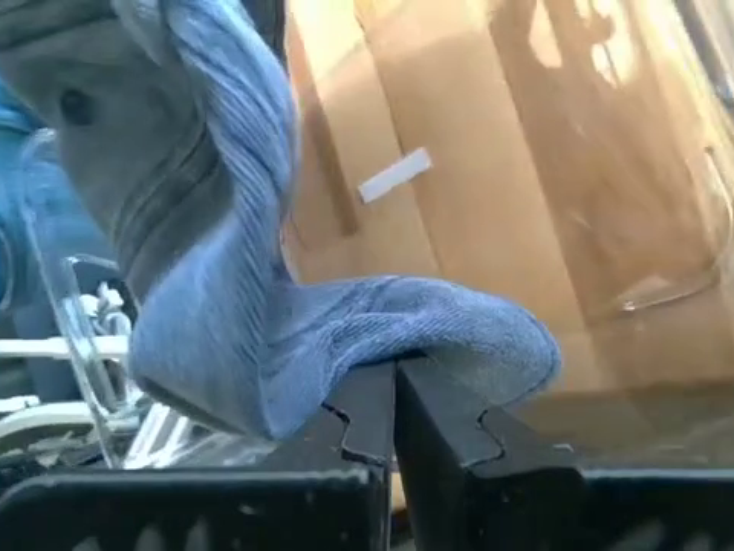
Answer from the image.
the point at (586, 123) vs the point at (49, 381), which is further away
Answer in a sentence. Measured from the camera, the farther of the point at (586, 123) and the point at (49, 381) is the point at (49, 381).
What's the distance to the point at (577, 23) from the camera position? Answer in a sentence. Seen from the camera, the point at (577, 23) lies at a depth of 167 millimetres.
Which is farther out, the point at (240, 297) or the point at (64, 436)? Answer in a sentence. Between the point at (240, 297) and the point at (64, 436), the greater distance from the camera belongs to the point at (64, 436).
How far into the scene is the point at (421, 218), counting from the camera? Answer in a sentence. The image puts the point at (421, 218) at a depth of 220 millimetres.
how far away is the point at (487, 28) from the camera in this shot
Answer in a sentence. The point at (487, 28) is at a depth of 186 millimetres.
What distance is there between the point at (586, 123) and the point at (577, 23)? Answer in a sentence. The straight-line distance between the point at (586, 123) and the point at (577, 23) is 33 millimetres.
